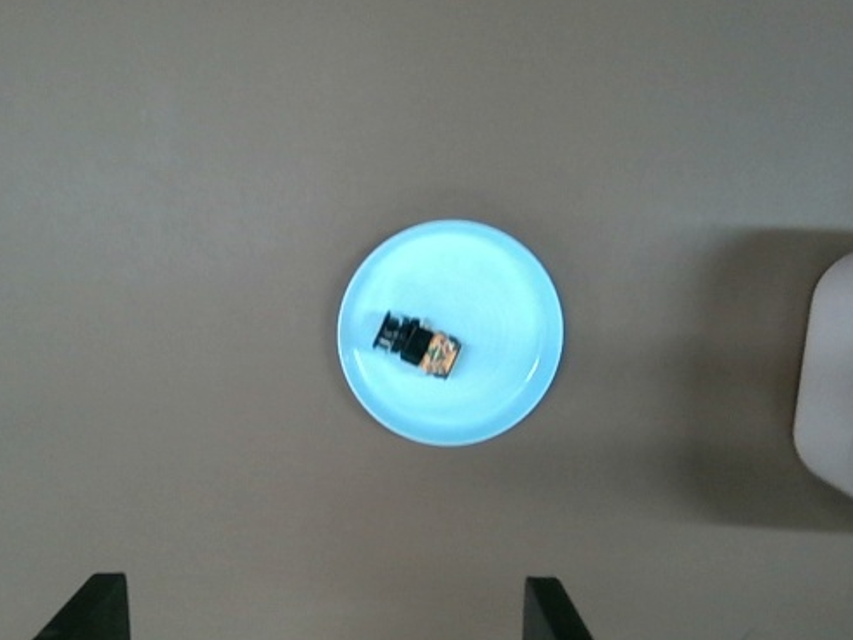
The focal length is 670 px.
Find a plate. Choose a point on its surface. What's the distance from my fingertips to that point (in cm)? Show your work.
Where the fingertips would meet: pixel (325, 613), depth ≈ 16.4 cm
Plate: pixel (494, 309), depth ≈ 56.5 cm
Forward = object depth - fingertip depth = 56.5 - 16.4 = 40.1 cm
Right of the fingertips ≈ 11.7 cm
Down from the fingertips ≈ -10.4 cm
Distance = sqrt(forward^2 + right^2 + down^2) = sqrt(40.1^2 + 11.7^2 + (-10.4)^2) = 43.0 cm
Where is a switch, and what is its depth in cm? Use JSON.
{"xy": [418, 344], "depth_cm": 54.3}
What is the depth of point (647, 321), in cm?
56.8
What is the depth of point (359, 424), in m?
0.586
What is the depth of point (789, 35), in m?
0.535
